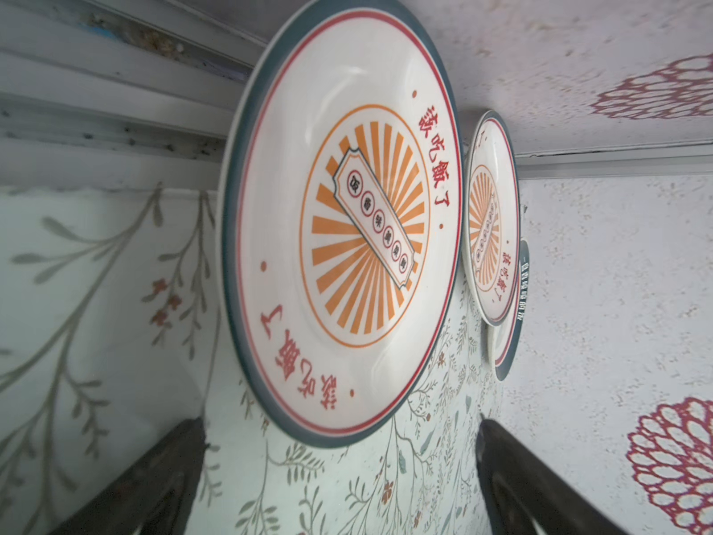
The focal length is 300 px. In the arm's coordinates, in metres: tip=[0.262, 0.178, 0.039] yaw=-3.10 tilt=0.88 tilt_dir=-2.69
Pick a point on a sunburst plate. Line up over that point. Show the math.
Sunburst plate: at (338, 221)
Spot straight below the gripper: (293, 410)
Offset right in the picture ≈ 0.033 m
Offset up in the picture ≈ 0.063 m
Picture right, in the arm's axes = (cos(yaw), sin(yaw)) = (cos(-3.10), sin(-3.10)) = (-0.999, -0.042)
Picture up, in the arm's axes = (-sin(yaw), cos(yaw)) = (0.042, -0.999)
Move = offset right · picture right + offset up · picture up = 0.033 · (-0.999, -0.042) + 0.063 · (0.042, -0.999) = (-0.030, -0.064) m
Goal = tip + move = (0.262, 0.178) + (-0.030, -0.064) = (0.232, 0.114) m
Length of the move = √((-0.030)² + (-0.064)²) = 0.071 m
Lined up to begin with (within 0.02 m)? 0.071 ≥ 0.02, so no
